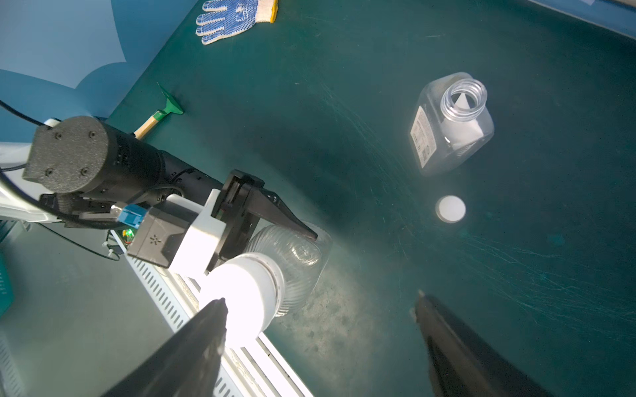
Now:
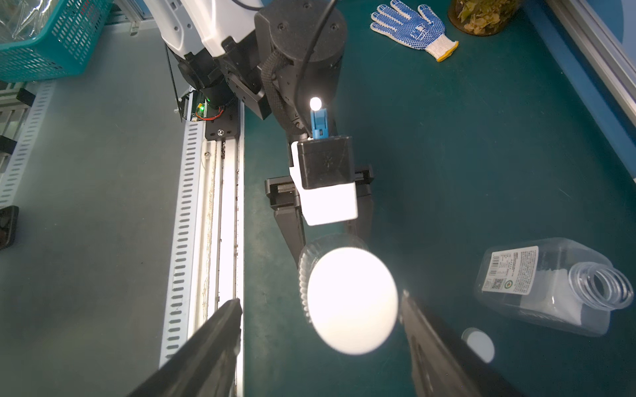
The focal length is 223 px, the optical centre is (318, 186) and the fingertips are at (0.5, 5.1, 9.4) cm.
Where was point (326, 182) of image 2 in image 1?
[175, 248]
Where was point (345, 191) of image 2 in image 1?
[193, 237]
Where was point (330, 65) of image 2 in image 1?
[115, 163]
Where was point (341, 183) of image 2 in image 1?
[184, 235]
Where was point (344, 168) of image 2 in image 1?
[174, 227]
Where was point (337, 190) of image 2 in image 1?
[187, 243]
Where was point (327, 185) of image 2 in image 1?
[176, 249]
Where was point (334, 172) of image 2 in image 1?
[170, 238]
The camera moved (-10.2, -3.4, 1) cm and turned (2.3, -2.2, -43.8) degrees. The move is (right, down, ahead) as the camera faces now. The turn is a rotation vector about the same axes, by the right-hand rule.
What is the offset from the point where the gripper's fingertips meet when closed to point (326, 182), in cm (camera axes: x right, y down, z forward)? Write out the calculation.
Same point in image 1: (175, 248)
Lens distortion: small
Without the rotation = (175, 248) rotated by (-2.3, 2.2, 43.8) degrees = (180, 144)
Shift in x = 180 - 326 = -146 px
Pixels from centre = 180 - 318 = -138 px
Depth = (focal length * move right - pixels from centre * move ahead) / shift = (223 * (-10.2) - (-138) * 1) / (-146) = (-2274.6 - (-138)) / (-146) = -2136.6 / (-146) = 14.6 cm
Right of the camera = (x - centre x) * depth / focal length = (326 - 318) * 14.6 / 223 = 0.5 cm
Down from the camera = (y - centre y) * depth / focal length = (182 - 186) * 14.6 / 223 = -0.3 cm
Offset = (right, down, depth) - fingertips = (0.5, -0.3, 14.6) - (0.5, 5.1, 9.4) = (0.0, -5.4, 5.2) cm
Between the fingers? no
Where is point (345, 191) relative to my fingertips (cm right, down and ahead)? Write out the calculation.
Same point in image 1: (193, 237)
Lens distortion: small
Without the rotation = (193, 237) rotated by (-2.3, 2.2, 43.8) degrees = (200, 148)
Shift in x = 200 - 345 = -145 px
Pixels from centre = 200 - 318 = -118 px
Depth = (focal length * move right - pixels from centre * move ahead) / shift = (223 * (-10.2) - (-118) * 1) / (-145) = (-2274.6 - (-118)) / (-145) = -2156.6 / (-145) = 14.9 cm
Right of the camera = (x - centre x) * depth / focal length = (345 - 318) * 14.9 / 223 = 1.8 cm
Down from the camera = (y - centre y) * depth / focal length = (191 - 186) * 14.9 / 223 = 0.3 cm
Offset = (right, down, depth) - fingertips = (1.8, 0.3, 14.9) - (0.5, 5.1, 9.4) = (1.3, -4.8, 5.5) cm
Between the fingers? no
